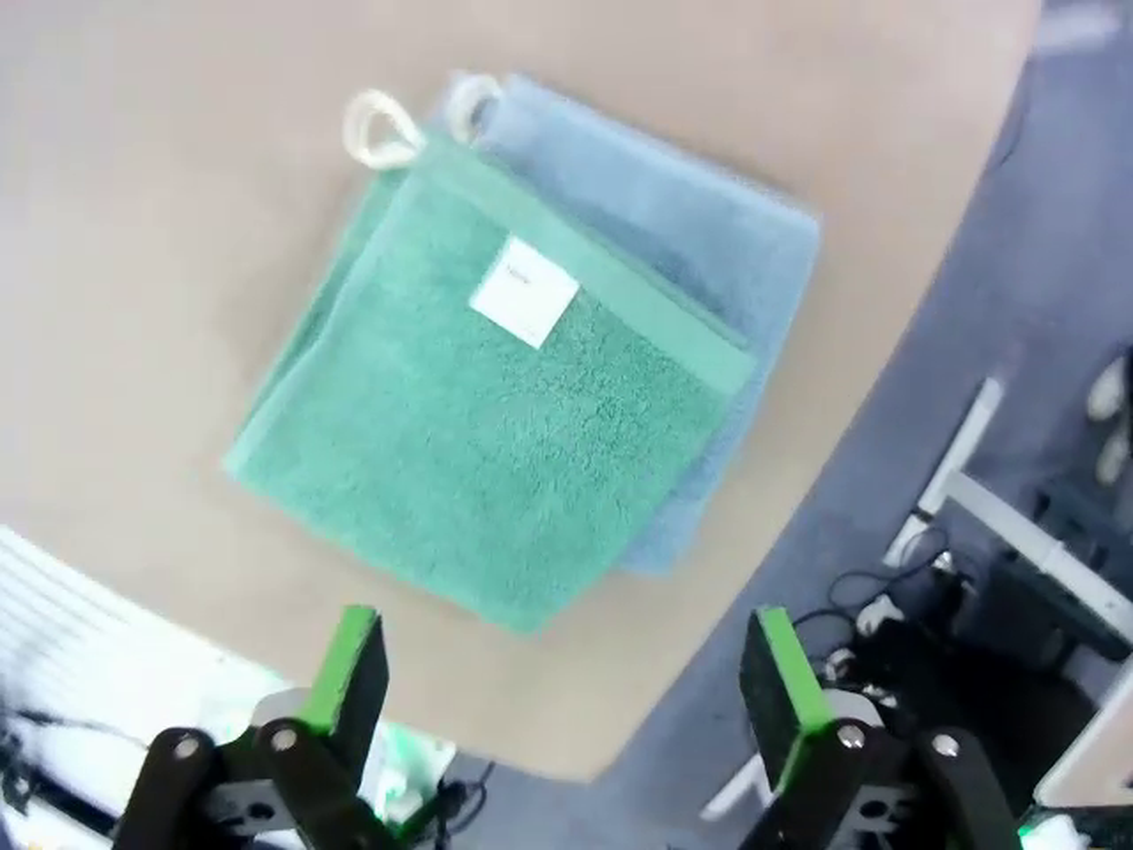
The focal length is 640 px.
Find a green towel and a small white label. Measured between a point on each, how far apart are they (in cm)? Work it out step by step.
Green towel: pixel (489, 468), depth: about 26.0 cm
Small white label: pixel (524, 293), depth: about 24.6 cm
Gap across the image: about 7.1 cm
Depth gap = 26.0 - 24.6 = 1.4 cm
Straight-line distance = sqrt(gap across the image^2 + depth gap^2) = sqrt(7.1^2 + 1.4^2) = 7.2 cm
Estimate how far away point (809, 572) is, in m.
1.403
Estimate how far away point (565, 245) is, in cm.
24.1
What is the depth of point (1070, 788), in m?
0.637
